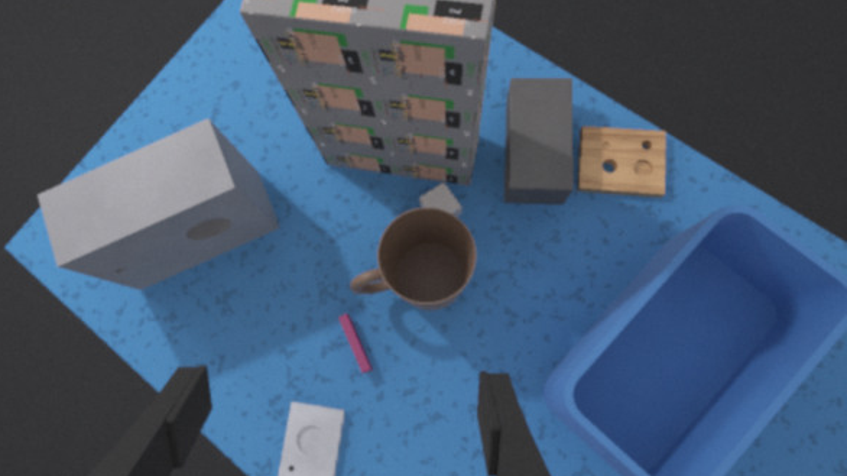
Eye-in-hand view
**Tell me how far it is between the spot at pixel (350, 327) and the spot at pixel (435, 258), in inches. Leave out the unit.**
4.1

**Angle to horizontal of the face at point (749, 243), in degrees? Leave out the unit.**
90

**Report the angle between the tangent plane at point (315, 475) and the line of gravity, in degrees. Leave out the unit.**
90

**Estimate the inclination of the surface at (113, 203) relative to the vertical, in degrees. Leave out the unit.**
90

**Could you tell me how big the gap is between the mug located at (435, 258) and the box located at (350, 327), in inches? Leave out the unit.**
1.1

